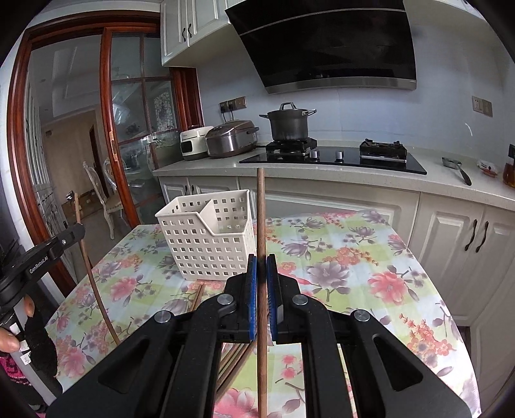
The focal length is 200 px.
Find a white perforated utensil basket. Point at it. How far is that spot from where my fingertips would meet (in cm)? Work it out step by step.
Where the fingertips would meet: at (260, 267), depth ≈ 12.9 cm
White perforated utensil basket: at (209, 238), depth ≈ 30.4 cm
Ahead = object depth - fingertip depth = 30.4 - 12.9 = 17.5 cm
Right of the fingertips ≈ -7.9 cm
Down from the fingertips ≈ 0.4 cm
Total distance = sqrt(ahead^2 + right^2 + down^2) = sqrt(17.5^2 + (-7.9)^2 + 0.4^2) = 19.2 cm
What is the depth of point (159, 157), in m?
1.456
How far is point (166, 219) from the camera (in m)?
0.298
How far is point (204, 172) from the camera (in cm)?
96.3
